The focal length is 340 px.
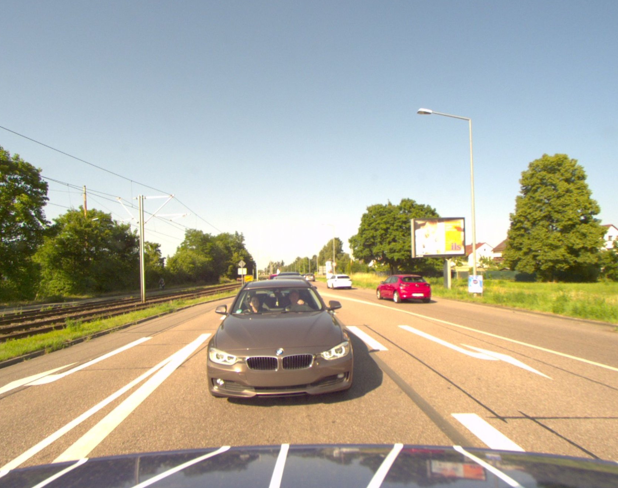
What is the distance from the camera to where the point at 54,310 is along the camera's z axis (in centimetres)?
1818

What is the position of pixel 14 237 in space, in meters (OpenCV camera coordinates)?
(-22.71, -0.47, 24.34)

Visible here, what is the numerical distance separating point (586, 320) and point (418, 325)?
16.5 ft

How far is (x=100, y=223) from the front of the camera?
34449 millimetres

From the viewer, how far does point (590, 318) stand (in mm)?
10697

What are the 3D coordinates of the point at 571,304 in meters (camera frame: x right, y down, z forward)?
(10.05, 2.42, 13.56)

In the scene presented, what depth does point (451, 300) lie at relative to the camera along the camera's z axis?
18.6 m

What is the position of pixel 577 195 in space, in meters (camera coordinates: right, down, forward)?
(28.61, -4.87, 38.96)

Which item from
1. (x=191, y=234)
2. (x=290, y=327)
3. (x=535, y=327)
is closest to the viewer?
(x=290, y=327)

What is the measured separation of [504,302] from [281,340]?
46.6 feet

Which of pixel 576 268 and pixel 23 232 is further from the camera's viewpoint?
pixel 576 268

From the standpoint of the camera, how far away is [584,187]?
39801 mm

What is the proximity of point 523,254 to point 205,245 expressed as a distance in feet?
182

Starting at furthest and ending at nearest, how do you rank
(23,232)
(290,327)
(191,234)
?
(191,234), (23,232), (290,327)

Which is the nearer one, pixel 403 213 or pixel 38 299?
pixel 38 299

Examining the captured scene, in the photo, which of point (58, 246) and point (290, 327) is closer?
point (290, 327)

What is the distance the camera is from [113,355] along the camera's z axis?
23.5ft

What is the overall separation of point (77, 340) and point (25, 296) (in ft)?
71.6

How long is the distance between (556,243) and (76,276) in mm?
49413

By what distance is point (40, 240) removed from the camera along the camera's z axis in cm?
2564

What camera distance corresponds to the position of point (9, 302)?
22867 millimetres

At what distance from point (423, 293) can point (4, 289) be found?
91.3 ft

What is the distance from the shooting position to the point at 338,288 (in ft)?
100
